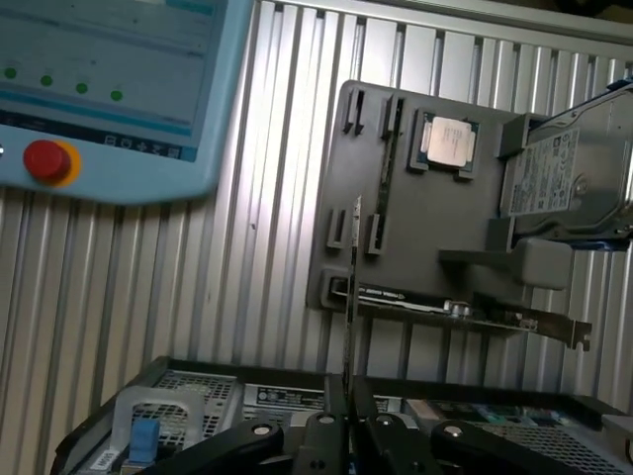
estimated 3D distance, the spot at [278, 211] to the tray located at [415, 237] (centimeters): 13.2
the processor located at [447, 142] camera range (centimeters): 35.7
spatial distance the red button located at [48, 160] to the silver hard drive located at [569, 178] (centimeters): 38.6
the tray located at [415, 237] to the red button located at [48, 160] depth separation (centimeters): 7.5
